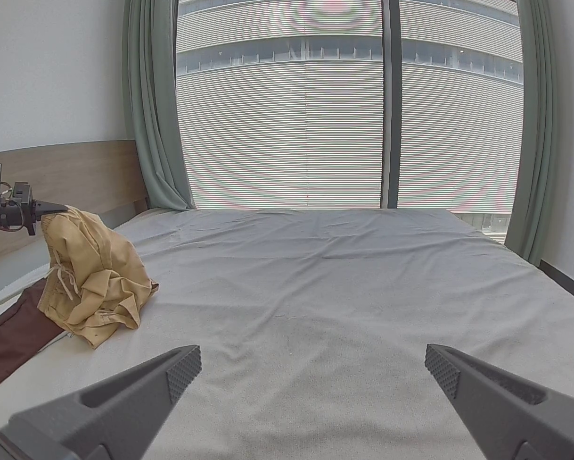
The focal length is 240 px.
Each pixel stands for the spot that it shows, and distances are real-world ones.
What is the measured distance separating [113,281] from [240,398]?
0.436 metres

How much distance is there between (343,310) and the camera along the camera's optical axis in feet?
1.769

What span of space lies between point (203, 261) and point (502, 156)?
1.826 m

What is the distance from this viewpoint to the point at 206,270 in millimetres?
762

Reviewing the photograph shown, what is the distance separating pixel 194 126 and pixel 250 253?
1065mm

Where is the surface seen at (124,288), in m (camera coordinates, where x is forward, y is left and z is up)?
(0.548, 0.410, -0.146)

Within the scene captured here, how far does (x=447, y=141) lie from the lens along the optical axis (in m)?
1.245

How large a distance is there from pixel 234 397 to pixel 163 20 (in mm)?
1878

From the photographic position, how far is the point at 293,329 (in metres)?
0.494

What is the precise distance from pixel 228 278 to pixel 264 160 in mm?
993

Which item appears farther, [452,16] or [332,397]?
[452,16]

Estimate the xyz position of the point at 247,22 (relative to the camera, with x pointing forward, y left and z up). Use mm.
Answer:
(1249, 279, 1301)

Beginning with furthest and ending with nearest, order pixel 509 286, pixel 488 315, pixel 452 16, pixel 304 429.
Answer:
pixel 452 16 → pixel 509 286 → pixel 488 315 → pixel 304 429

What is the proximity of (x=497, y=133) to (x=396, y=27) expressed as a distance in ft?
3.021

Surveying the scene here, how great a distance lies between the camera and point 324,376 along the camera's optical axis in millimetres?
373

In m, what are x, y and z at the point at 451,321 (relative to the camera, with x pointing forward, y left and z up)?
(0.446, -0.359, -0.205)

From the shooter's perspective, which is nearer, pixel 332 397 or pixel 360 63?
pixel 332 397

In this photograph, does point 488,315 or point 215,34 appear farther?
point 215,34

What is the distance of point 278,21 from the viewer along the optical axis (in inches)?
48.64

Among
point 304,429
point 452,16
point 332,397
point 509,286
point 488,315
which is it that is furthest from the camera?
point 452,16

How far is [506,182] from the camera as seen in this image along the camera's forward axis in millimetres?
1232

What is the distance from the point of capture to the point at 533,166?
3.409 feet

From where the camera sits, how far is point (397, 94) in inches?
46.96
